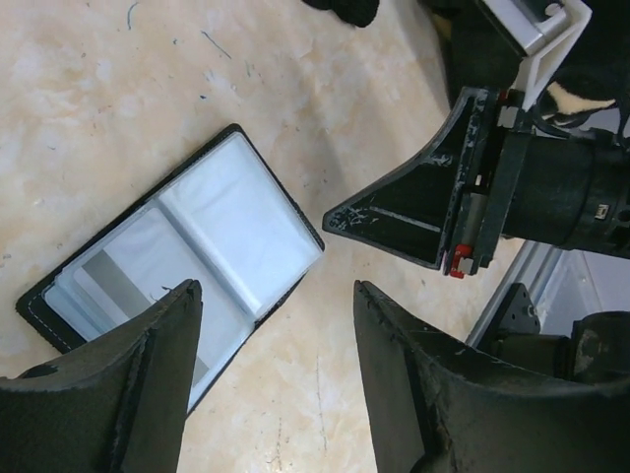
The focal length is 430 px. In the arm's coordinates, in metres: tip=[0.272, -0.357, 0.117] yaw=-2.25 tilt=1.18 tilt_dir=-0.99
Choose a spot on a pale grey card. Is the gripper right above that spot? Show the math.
Pale grey card: pixel (117, 271)
Where the gripper would land: (165, 303)
Error right in the image ≈ -0.031 m
Error up in the image ≈ 0.014 m
Image right, in the arm's axes = (cos(yaw), sin(yaw)) = (cos(-2.25), sin(-2.25)) = (-0.628, -0.778)
Image up, in the arm's axes = (-sin(yaw), cos(yaw)) = (0.778, -0.628)
Move = error right × image right + error up × image up = -0.031 × (-0.628, -0.778) + 0.014 × (0.778, -0.628) = (0.030, 0.015) m
Target = tip + move = (0.272, -0.357) + (0.030, 0.015) = (0.302, -0.342) m
Length of the move = √(0.030² + 0.015²) = 0.034 m
Lined up (within 0.02 m)? 0.034 ≥ 0.02, so no
